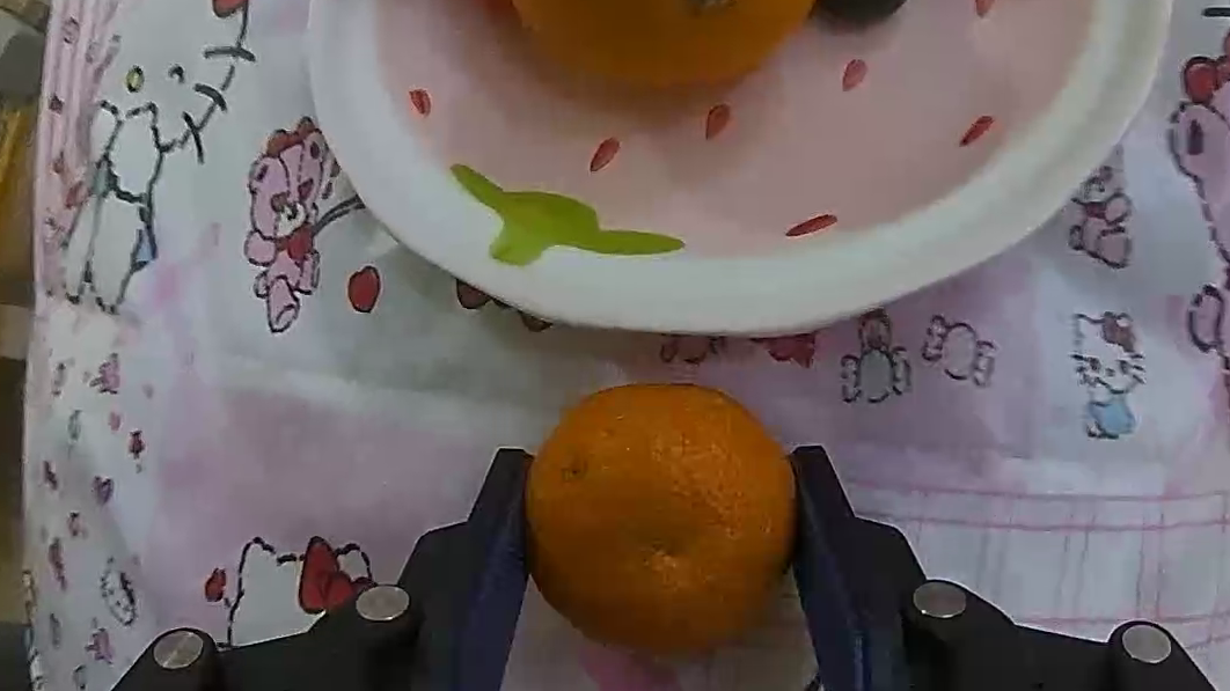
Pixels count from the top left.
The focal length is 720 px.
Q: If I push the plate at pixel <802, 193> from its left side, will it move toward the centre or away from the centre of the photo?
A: Away from the centre
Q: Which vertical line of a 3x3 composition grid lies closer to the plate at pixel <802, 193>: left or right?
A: Right
